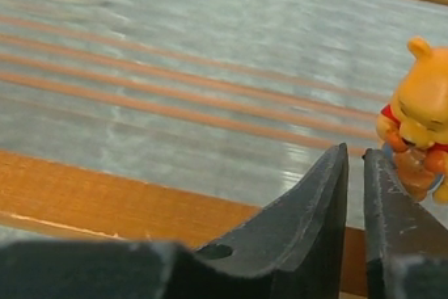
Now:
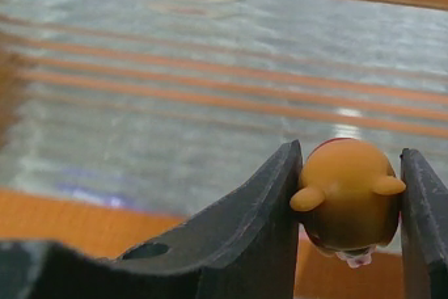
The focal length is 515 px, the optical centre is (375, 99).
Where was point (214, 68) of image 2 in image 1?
[60, 52]
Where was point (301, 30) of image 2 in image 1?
[162, 26]
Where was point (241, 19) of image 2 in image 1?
[103, 9]
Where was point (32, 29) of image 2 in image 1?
out of view
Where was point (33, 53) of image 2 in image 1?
out of view
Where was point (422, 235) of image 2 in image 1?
on the gripper
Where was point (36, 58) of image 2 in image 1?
out of view
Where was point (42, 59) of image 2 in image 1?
out of view
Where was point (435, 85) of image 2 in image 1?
[285, 88]
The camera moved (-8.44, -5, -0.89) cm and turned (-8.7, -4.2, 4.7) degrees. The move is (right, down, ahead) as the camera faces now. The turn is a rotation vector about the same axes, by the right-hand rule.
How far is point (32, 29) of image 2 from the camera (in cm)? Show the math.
Match in image 1: out of view, so can't triangulate
Depth by eye ≈ 37.7 cm
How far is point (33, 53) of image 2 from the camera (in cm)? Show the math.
Match in image 1: out of view, so can't triangulate
Depth by eye ≈ 37.5 cm
